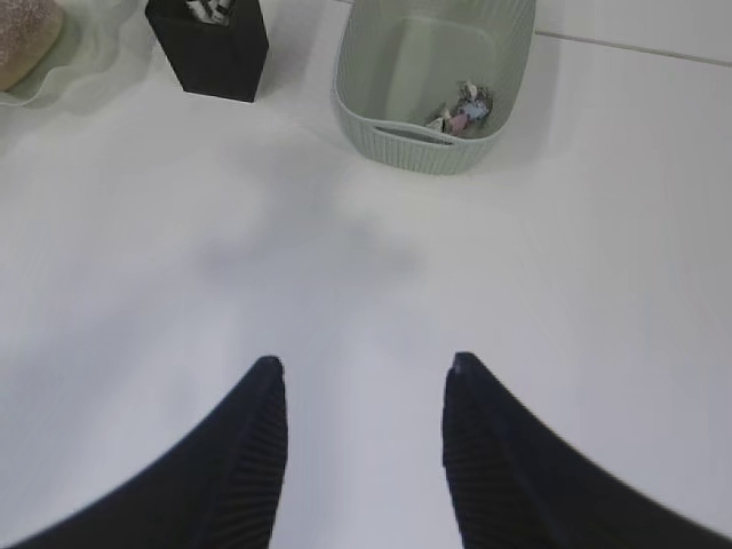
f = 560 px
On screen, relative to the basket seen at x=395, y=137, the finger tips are lower.
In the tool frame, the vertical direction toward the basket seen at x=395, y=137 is down.
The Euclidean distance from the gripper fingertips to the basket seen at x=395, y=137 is 0.361 metres.
